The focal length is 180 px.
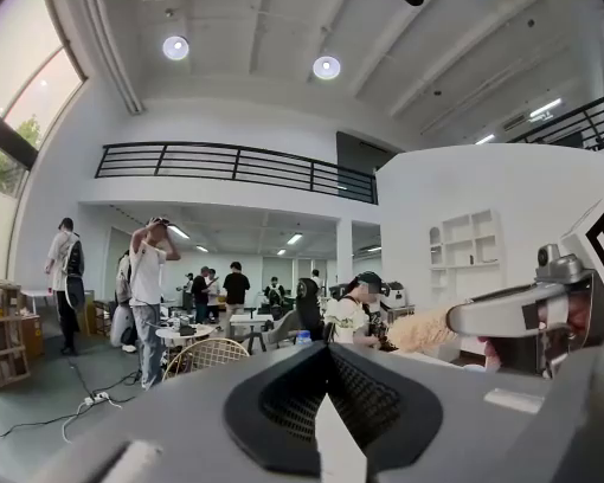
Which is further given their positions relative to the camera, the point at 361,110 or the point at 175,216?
the point at 361,110

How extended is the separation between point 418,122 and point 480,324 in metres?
7.639

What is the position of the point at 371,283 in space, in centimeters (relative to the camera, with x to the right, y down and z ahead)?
(55.4, 33.6, 133.6)

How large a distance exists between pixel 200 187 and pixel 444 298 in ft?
13.810

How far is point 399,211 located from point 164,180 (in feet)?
14.542

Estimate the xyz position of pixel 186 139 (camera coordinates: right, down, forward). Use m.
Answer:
(-2.404, -2.127, 3.179)

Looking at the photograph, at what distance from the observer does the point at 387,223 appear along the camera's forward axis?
3.539m

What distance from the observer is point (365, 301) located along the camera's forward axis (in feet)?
4.454

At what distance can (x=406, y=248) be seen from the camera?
9.684 feet

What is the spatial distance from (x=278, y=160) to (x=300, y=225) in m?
1.711

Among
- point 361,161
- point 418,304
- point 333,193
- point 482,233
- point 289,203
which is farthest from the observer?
point 361,161

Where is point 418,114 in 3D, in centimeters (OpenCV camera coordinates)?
(379.2, -444.7, 465.5)

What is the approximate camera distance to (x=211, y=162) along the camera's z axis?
10.587 ft

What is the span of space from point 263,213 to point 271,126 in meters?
2.048

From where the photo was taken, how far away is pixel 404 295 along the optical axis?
268.2 cm

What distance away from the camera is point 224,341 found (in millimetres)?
1013

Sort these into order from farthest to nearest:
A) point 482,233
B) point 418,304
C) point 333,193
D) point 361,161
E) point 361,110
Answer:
point 361,161
point 361,110
point 333,193
point 418,304
point 482,233

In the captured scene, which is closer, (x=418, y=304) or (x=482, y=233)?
(x=482, y=233)

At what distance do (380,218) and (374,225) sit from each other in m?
0.213

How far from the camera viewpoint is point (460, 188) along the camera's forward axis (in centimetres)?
199.7

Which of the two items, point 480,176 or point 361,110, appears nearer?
point 480,176

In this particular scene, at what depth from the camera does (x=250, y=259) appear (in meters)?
6.743

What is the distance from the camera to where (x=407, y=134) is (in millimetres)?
5114
